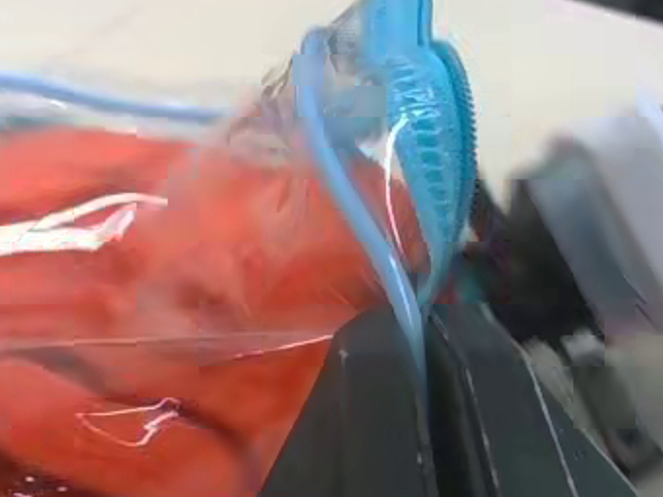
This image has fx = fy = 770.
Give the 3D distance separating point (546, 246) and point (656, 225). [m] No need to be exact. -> The Euclidean distance from point (546, 246) to point (656, 225) measures 0.03 metres.
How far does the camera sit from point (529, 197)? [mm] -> Looking through the camera, point (529, 197) is about 201 millimetres away.
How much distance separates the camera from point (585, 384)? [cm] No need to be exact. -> Seen from the camera, point (585, 384) lies at a depth of 23 centimetres.
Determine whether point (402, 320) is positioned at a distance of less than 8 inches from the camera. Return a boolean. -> True
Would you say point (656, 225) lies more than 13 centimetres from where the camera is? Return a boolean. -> True
